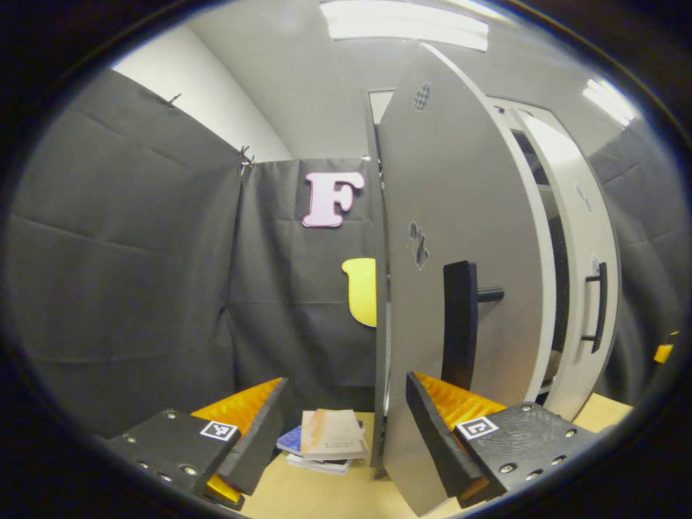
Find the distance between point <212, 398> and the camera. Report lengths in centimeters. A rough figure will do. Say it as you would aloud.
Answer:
sixty-five centimetres
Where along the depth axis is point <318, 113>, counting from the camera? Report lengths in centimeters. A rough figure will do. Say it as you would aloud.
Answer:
two hundred twenty-one centimetres
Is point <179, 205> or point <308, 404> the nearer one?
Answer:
point <179, 205>
